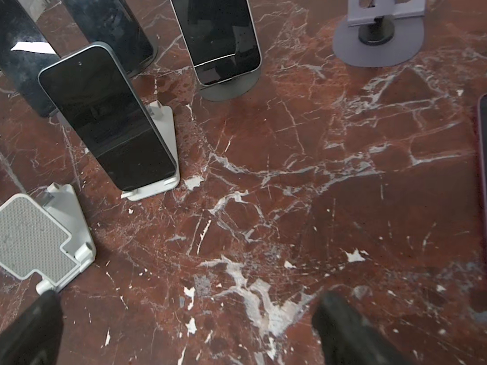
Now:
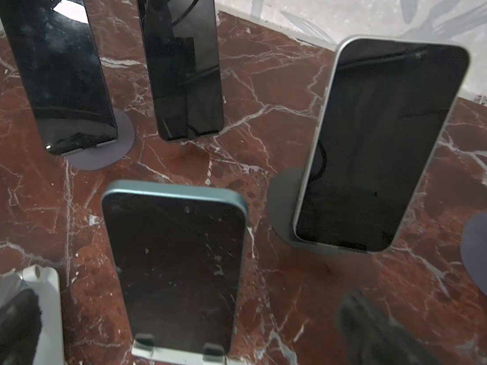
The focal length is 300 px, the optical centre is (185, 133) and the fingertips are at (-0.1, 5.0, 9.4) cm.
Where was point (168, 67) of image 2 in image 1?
[94, 24]
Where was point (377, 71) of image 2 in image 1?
out of view
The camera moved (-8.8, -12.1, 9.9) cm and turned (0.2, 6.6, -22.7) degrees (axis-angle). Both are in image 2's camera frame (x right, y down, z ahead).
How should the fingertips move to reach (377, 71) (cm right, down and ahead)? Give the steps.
Same point in image 1: out of view, so can't triangulate
Depth ≈ 17.7 cm
Right of the camera ≈ 11.4 cm
Down from the camera ≈ -3.4 cm
From the fingertips = (right, down, depth) - fingertips = (11.4, -3.4, 17.7) - (-0.1, 5.0, 9.4) = (11.5, -8.4, 8.3) cm
Is that point where the fingertips would close? no
